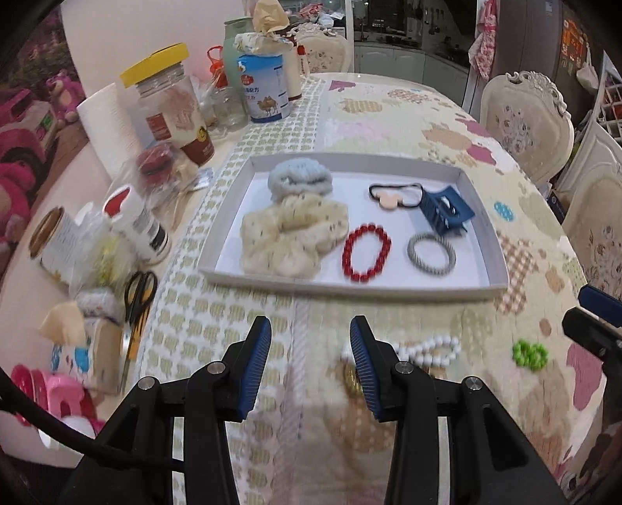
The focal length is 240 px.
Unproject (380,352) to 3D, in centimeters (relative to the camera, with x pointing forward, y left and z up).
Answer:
(8.6, -2.7, -3.9)

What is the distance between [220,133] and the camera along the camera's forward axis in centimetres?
49.4

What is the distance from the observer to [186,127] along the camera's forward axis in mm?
350

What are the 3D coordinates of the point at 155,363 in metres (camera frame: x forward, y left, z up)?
(0.201, 0.171, -0.119)

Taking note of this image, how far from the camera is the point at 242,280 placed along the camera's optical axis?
233 millimetres

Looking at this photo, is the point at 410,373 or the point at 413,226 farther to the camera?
the point at 413,226

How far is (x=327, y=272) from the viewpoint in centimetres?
25.3

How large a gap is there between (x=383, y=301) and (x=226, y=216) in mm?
215

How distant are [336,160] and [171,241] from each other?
0.270m

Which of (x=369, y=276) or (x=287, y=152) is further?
(x=287, y=152)

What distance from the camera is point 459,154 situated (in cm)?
38.5

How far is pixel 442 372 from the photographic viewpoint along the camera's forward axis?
18.2 cm

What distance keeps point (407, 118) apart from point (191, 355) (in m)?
0.617

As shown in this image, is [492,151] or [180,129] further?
[492,151]

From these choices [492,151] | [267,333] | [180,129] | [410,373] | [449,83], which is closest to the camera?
[410,373]

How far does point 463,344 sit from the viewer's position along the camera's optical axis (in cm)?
19.5

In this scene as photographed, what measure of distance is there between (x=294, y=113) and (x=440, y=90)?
2714mm

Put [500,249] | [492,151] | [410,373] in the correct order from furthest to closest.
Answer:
[492,151], [500,249], [410,373]

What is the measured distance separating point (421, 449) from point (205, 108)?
63.2 cm

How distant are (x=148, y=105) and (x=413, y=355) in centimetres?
51.8

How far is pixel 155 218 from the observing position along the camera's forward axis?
269 mm

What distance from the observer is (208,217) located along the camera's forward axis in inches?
12.81

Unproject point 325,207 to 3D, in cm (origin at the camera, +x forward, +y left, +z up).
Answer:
(27.5, -1.7, 5.2)
